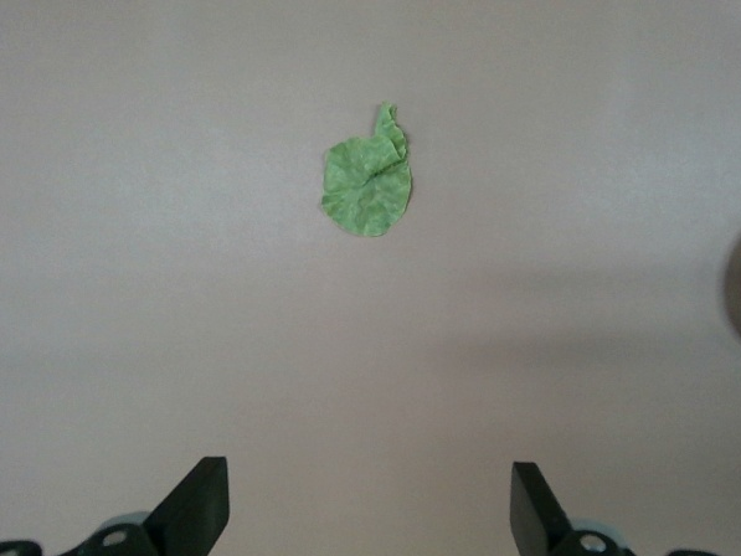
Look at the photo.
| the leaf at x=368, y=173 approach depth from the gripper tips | 16 in. |
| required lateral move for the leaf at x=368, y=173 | Left. |
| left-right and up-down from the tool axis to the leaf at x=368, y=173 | Left by 1 in; up by 7 in. |
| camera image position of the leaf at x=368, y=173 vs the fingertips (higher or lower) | Higher. |
